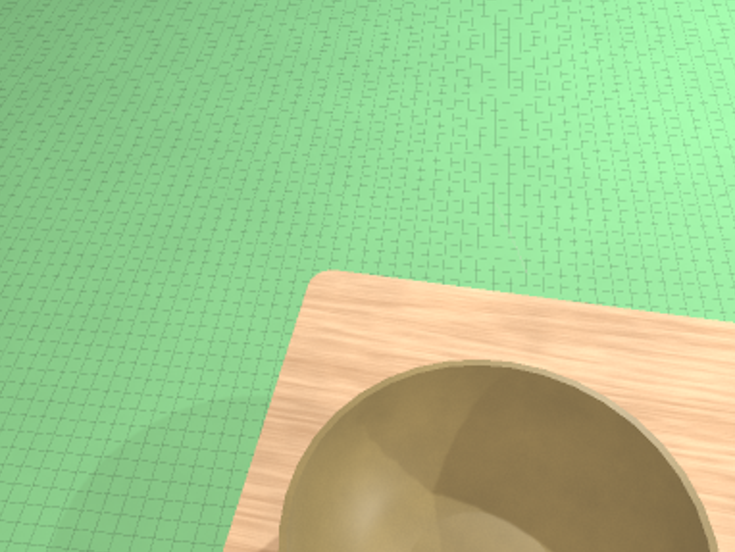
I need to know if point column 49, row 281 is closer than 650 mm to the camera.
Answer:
Yes
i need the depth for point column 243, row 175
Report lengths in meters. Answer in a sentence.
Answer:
The camera is separated from point column 243, row 175 by 0.493 m.
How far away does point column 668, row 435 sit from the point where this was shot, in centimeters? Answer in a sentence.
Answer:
The estimated depth of point column 668, row 435 from the camera is 36.5 cm.
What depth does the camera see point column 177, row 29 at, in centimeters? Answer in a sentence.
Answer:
The distance between the lens and point column 177, row 29 is 60.8 cm.
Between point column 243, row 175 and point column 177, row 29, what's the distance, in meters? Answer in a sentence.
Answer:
Measured in 3D, the distance from point column 243, row 175 to point column 177, row 29 is 0.185 m.
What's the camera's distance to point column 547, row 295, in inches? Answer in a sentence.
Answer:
Point column 547, row 295 lies at roughly 16.7 in from the camera.
